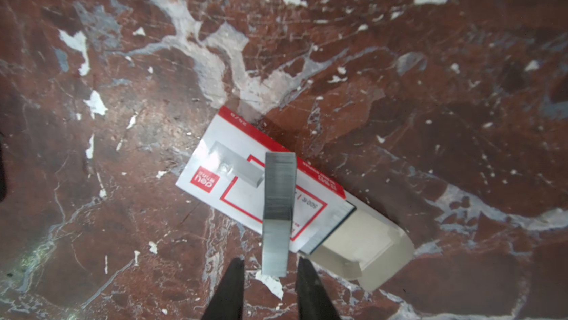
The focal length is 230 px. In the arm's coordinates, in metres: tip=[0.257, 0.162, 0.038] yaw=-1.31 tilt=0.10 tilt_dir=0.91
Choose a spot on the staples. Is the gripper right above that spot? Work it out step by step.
Staples: at (276, 211)
Spot straight below the gripper: (266, 253)
Error right in the picture ≈ 0.004 m
Error up in the picture ≈ 0.021 m
Picture right, in the arm's axes = (cos(yaw), sin(yaw)) = (cos(-1.31), sin(-1.31)) = (0.258, -0.966)
Picture up, in the arm's axes = (-sin(yaw), cos(yaw)) = (0.966, 0.258)
Move = error right * picture right + error up * picture up = 0.004 * (0.258, -0.966) + 0.021 * (0.966, 0.258) = (0.021, 0.002) m
Goal = tip + move = (0.257, 0.162) + (0.021, 0.002) = (0.278, 0.164) m
Distance to move = sqrt(0.021^2 + 0.002^2) = 0.021 m
Lined up (within 0.02 m)? 0.021 >= 0.02, so no
